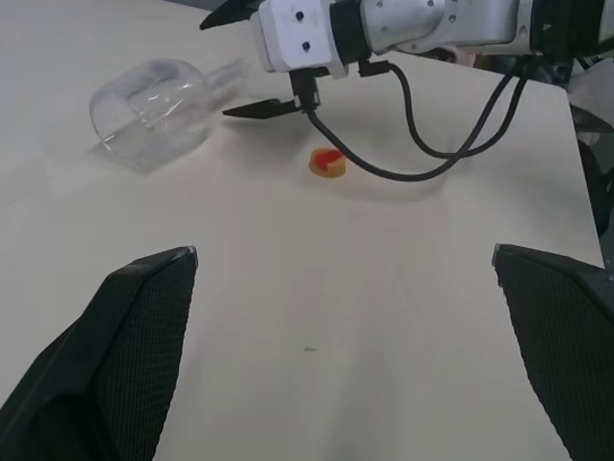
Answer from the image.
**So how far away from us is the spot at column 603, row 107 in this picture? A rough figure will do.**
Looking through the camera, the spot at column 603, row 107 is about 108 cm away.

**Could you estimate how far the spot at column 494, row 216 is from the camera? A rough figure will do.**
The picture puts the spot at column 494, row 216 at a depth of 33 cm.

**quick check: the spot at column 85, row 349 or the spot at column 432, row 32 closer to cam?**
In the comparison between the spot at column 85, row 349 and the spot at column 432, row 32, the closer to the camera is the spot at column 85, row 349.

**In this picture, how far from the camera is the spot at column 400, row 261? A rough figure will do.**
The distance between the lens and the spot at column 400, row 261 is 29 cm.

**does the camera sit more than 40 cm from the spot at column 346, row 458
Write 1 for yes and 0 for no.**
0

